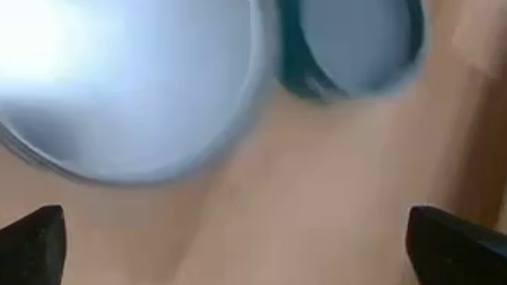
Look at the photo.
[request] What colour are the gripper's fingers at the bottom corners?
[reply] The gripper's fingers are black.
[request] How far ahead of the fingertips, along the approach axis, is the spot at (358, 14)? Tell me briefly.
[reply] Roughly 12.1 cm.
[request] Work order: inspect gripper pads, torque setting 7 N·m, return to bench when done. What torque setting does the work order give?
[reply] The work order gives a torque setting of 7 N·m.
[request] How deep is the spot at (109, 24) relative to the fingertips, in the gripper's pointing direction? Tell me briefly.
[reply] 2.2 cm forward.
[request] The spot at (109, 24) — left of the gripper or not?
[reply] Yes
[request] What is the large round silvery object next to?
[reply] It is next to a smaller round object with a dark green rim.
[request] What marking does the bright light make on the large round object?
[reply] A bright white glare
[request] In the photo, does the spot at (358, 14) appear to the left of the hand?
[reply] No
